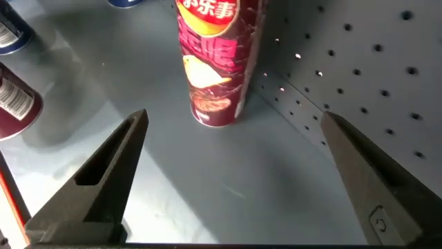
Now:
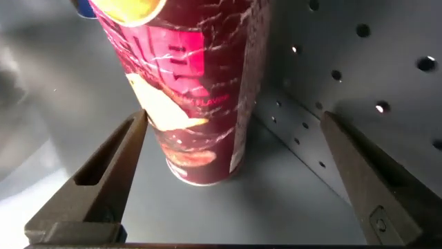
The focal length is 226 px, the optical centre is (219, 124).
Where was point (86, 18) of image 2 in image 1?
[116, 7]
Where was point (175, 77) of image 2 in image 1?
[221, 57]
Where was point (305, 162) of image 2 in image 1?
[282, 113]
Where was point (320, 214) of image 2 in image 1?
[289, 143]
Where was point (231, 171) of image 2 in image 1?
[235, 116]
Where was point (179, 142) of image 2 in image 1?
[211, 93]
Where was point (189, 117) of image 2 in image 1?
[221, 77]
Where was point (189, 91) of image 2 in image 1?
[226, 64]
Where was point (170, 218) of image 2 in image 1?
[197, 146]
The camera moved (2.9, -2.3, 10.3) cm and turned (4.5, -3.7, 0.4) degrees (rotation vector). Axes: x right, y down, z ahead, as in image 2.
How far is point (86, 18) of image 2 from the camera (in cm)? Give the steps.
In image 1: (116, 7)
Lens distortion: small
With the camera's turn undone = (116, 7) rotated by (-4.5, 3.7, -0.4) degrees = (136, 32)
Disparity in x = 136 - 86 = 50 px
Pixels from centre = 136 - 219 = -83 px
Depth = (focal length × move right - pixels from centre × move ahead) / disparity = (226 × 2.9 - (-83) × 10.3) / 50 = (655.4 - (-854.9)) / 50 = 1510.3 / 50 = 30.2 cm
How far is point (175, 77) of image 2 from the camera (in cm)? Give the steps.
In image 1: (221, 57)
Lens distortion: small
With the camera's turn undone = (221, 57) rotated by (-4.5, 3.7, -0.4) degrees = (235, 76)
Disparity in x = 235 - 175 = 60 px
Pixels from centre = 235 - 219 = 16 px
Depth = (focal length × move right - pixels from centre × move ahead) / disparity = (226 × 2.9 - 16 × 10.3) / 60 = (655.4 - 164.8) / 60 = 490.6 / 60 = 8.2 cm
